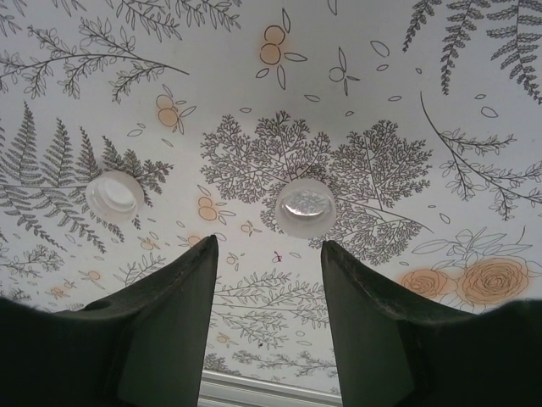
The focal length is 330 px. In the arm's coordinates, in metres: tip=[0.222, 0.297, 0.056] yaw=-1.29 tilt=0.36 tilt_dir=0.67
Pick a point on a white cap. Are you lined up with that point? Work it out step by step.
White cap: pixel (306, 212)
Going straight down, the gripper lands at: (280, 197)
Error right in the picture ≈ 0.015 m
Error up in the picture ≈ -0.010 m
Picture right, in the arm's axes = (cos(yaw), sin(yaw)) = (cos(-1.29), sin(-1.29)) = (0.277, -0.961)
Picture up, in the arm's axes = (-sin(yaw), cos(yaw)) = (0.961, 0.277)
Move = error right * picture right + error up * picture up = 0.015 * (0.277, -0.961) + (-0.010) * (0.961, 0.277) = (-0.005, -0.017) m
Target = tip + move = (0.222, 0.297) + (-0.005, -0.017) = (0.217, 0.280) m
Distance to move = sqrt((-0.005)^2 + (-0.017)^2) = 0.018 m
Lined up (within 0.02 m)? 0.018 < 0.02, so yes
